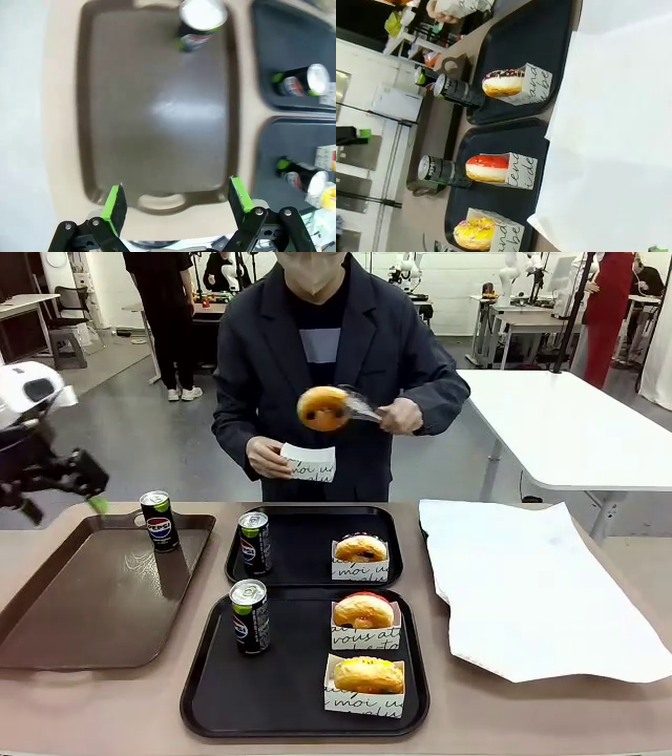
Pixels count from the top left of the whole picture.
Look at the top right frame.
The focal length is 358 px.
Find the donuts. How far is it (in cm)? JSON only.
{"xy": [504, 83], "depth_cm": 58.7}
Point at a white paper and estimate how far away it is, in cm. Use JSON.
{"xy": [666, 107], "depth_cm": 39.1}
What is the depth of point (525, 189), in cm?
59.8
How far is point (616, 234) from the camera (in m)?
0.40
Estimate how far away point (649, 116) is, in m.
0.41
